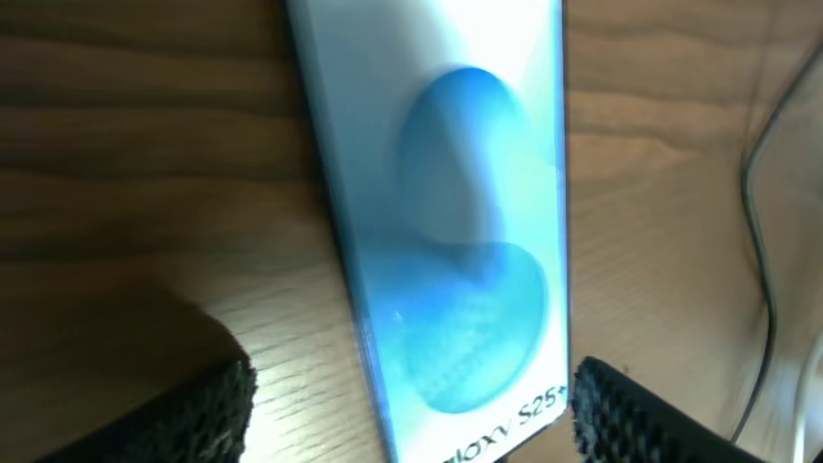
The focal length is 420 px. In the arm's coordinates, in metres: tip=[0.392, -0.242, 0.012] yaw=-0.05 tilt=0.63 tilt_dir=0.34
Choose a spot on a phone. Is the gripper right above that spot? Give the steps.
Phone: pixel (432, 72)
Spot straight below the gripper: (379, 352)
Error right in the picture ≈ 0.012 m
Error up in the picture ≈ 0.069 m
Picture right, in the arm's axes = (cos(yaw), sin(yaw)) = (cos(-0.05), sin(-0.05)) = (0.999, -0.050)
Picture up, in the arm's axes = (-sin(yaw), cos(yaw)) = (0.050, 0.999)
Move = error right × picture right + error up × picture up = 0.012 × (0.999, -0.050) + 0.069 × (0.050, 0.999) = (0.015, 0.068) m
Target = tip + move = (0.392, -0.242) + (0.015, 0.068) = (0.407, -0.174) m
Distance to move = √(0.015² + 0.068²) = 0.070 m
Lined up (within 0.02 m)? 0.070 ≥ 0.02, so no
